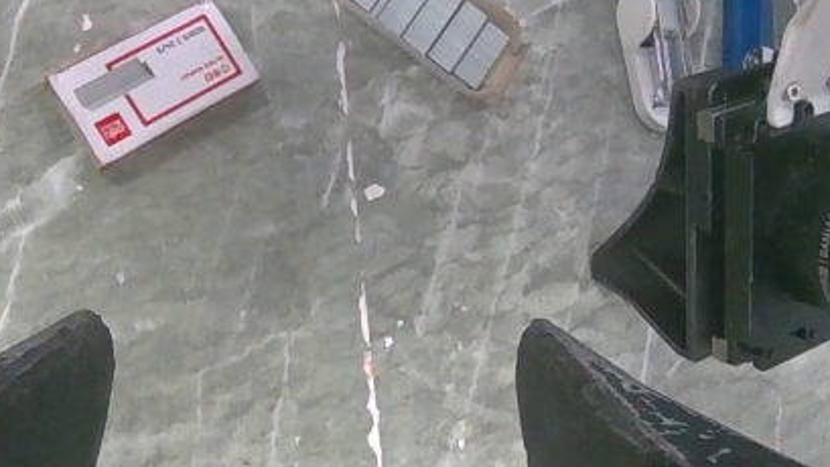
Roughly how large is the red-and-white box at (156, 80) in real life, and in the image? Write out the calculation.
Physical size ≈ 6.8 cm
Edge pixels: (74, 122), (238, 40)
Apparent size = √((238 − 74)² + (122 − 40)²) = 183 px
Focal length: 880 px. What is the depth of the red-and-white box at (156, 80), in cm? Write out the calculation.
Depth = focal length × physical size ÷ apparent size = 880 × 6.8 ÷ 183 = 32.7 cm
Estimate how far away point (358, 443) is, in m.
0.336
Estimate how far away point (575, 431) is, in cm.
11.1
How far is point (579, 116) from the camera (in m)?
0.395
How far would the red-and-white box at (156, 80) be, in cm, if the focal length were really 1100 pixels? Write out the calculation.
Depth = focal length × physical size ÷ apparent size = 1100 × 6.8 ÷ 183 = 40.9 cm
